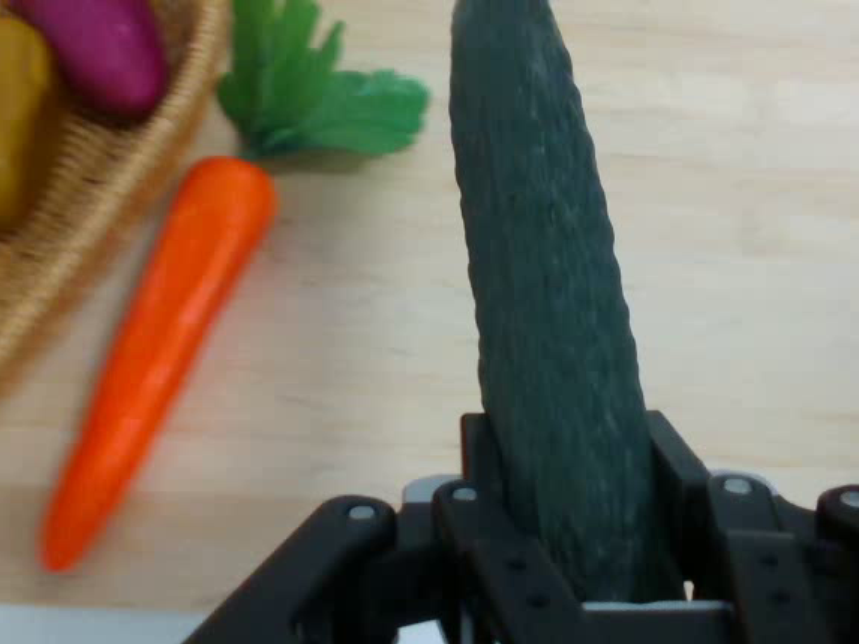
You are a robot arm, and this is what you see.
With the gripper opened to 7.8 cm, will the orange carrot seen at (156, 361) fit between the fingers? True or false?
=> true
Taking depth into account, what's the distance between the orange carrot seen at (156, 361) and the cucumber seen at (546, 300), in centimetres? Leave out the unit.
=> 22.2
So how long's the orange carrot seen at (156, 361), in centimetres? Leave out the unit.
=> 17.6
